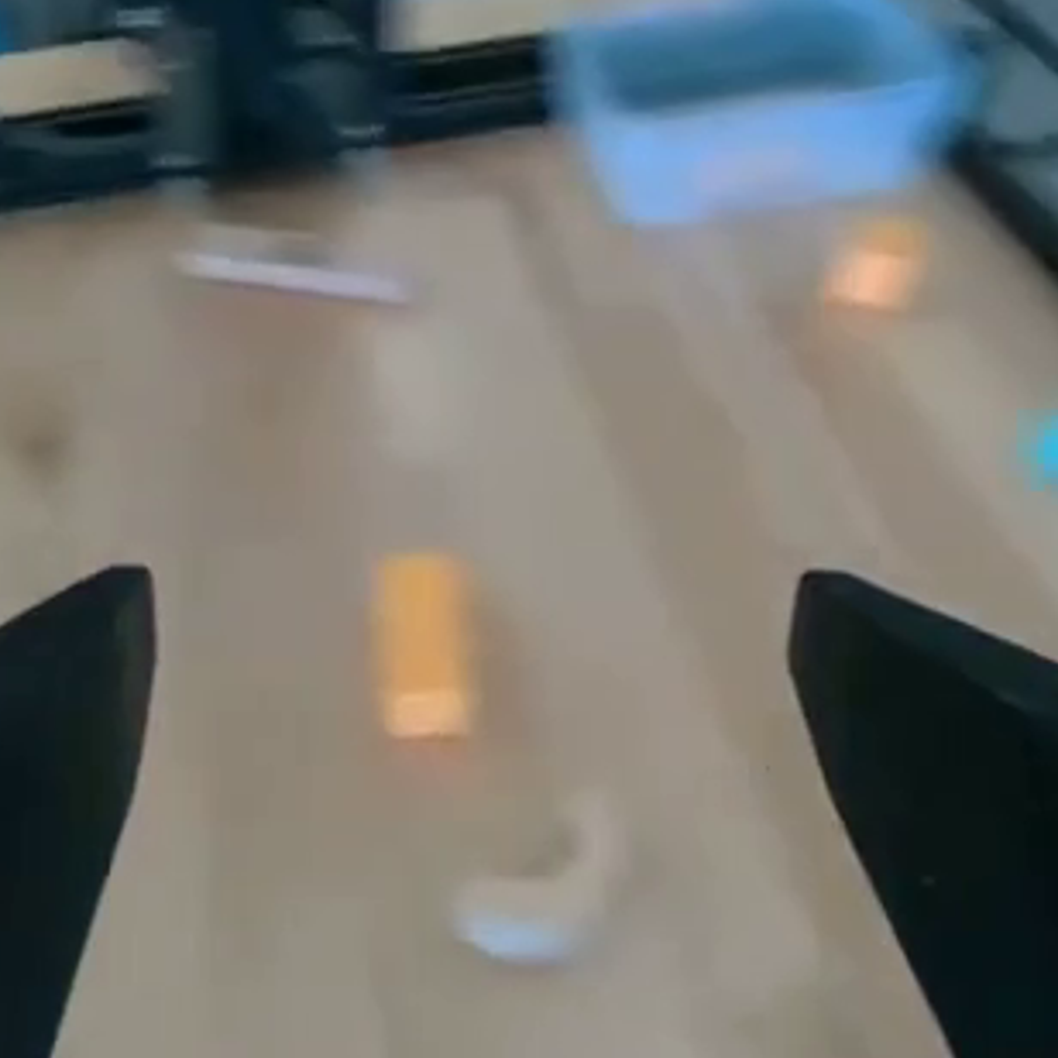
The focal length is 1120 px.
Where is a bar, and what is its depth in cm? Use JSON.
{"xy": [420, 647], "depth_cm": 40.7}
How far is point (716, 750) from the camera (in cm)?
39.9
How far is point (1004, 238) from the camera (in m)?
0.57
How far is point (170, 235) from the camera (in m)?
0.63
